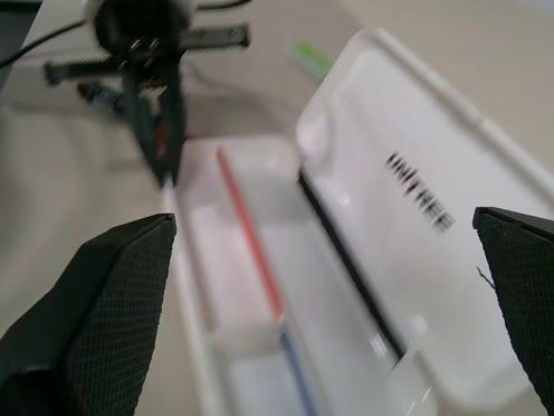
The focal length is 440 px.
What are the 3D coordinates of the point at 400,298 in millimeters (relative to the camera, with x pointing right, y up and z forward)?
(55, -40, 195)

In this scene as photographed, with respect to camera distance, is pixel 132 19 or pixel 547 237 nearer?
pixel 547 237

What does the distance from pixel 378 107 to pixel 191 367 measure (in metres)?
0.153

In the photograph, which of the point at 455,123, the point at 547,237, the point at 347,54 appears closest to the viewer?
the point at 547,237

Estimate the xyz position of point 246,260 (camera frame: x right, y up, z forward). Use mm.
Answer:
(-16, -28, 237)

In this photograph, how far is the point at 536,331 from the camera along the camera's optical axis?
0.250 ft

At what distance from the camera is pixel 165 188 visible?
0.852 feet

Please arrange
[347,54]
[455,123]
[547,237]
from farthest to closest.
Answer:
[347,54], [455,123], [547,237]

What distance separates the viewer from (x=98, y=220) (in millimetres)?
249

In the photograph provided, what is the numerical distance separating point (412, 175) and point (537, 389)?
0.432ft

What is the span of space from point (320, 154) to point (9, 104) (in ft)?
0.796

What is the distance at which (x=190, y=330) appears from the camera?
0.205m

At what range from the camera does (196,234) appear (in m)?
0.245

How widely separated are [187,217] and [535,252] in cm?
20.4

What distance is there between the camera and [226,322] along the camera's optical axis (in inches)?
8.13

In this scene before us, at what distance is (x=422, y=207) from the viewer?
0.190m

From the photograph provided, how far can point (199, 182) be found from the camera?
27.9cm

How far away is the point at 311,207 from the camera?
266 millimetres

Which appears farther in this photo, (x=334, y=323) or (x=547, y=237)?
(x=334, y=323)

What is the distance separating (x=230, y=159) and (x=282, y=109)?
0.087 metres

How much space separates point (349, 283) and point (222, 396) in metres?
0.083

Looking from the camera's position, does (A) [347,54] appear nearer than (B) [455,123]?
No

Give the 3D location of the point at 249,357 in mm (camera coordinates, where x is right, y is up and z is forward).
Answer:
(-12, -66, 196)
